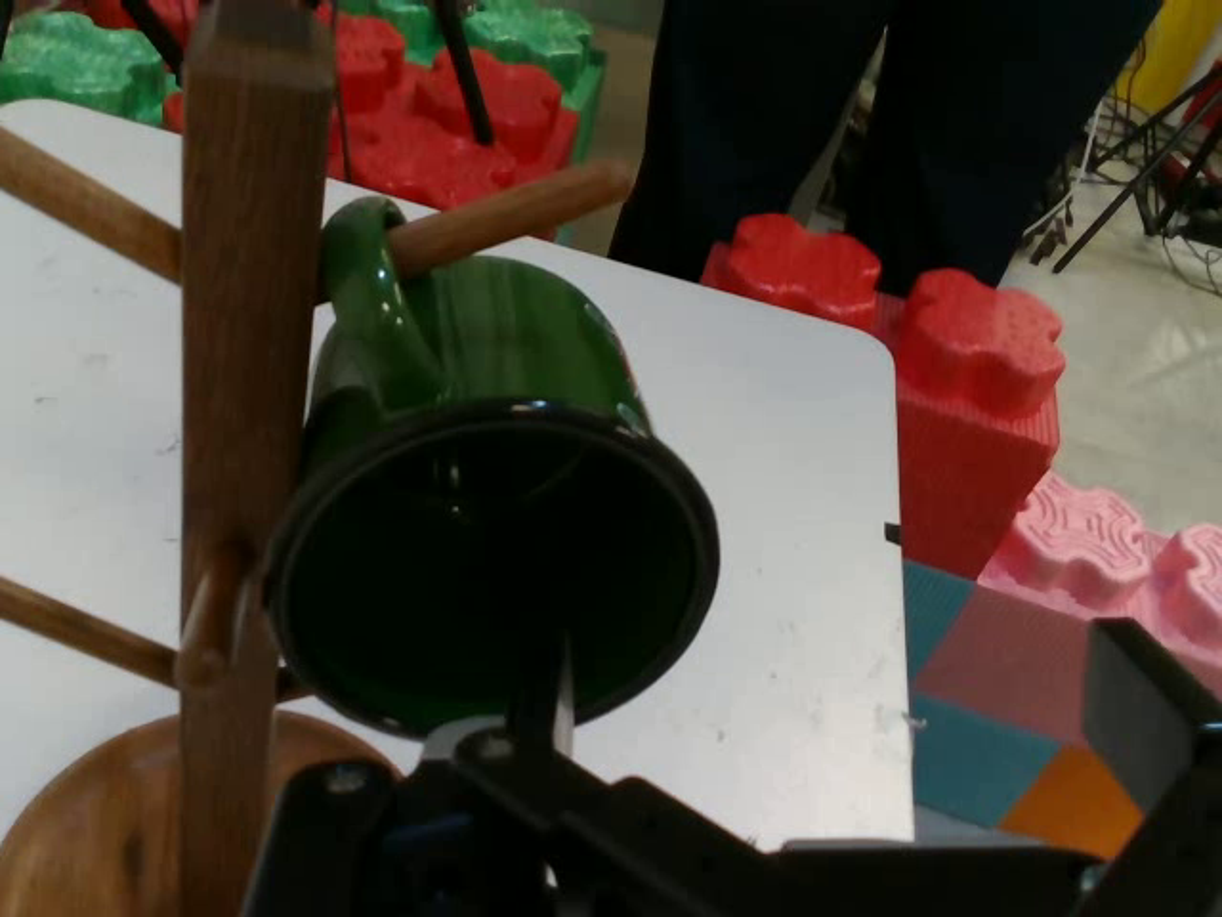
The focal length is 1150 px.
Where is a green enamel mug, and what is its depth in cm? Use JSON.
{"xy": [493, 497], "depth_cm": 30.9}
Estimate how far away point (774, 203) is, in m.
1.06
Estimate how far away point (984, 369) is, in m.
0.87
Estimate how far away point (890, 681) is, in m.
0.55
